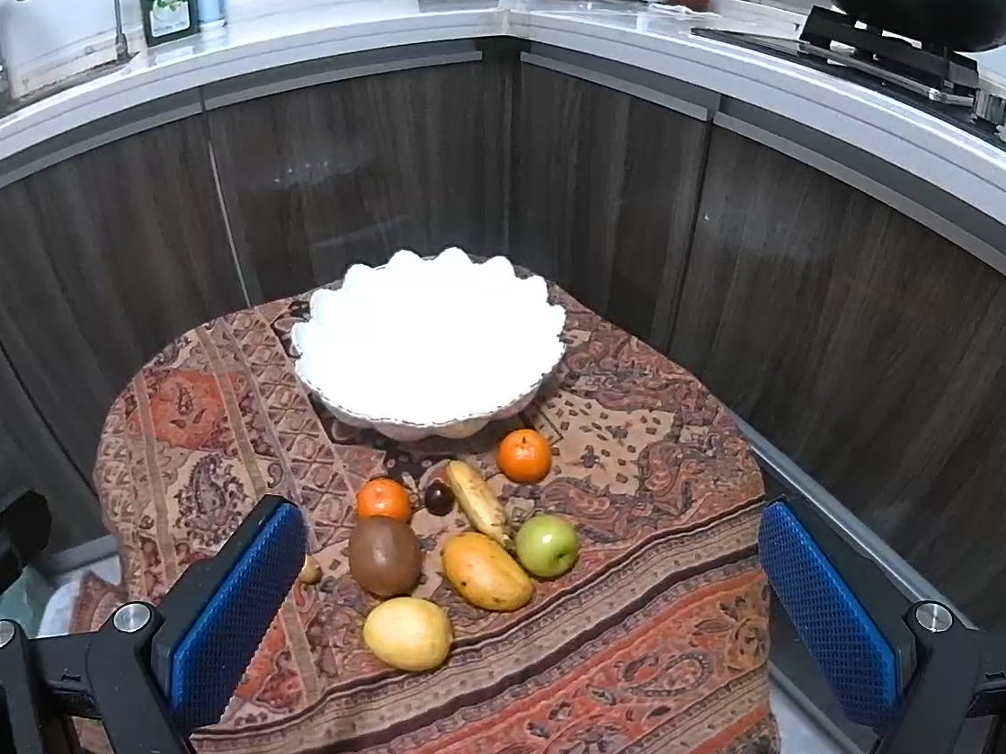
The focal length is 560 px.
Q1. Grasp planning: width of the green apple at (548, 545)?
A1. approx. 0.049 metres

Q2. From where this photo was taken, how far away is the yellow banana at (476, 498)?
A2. approx. 0.448 metres

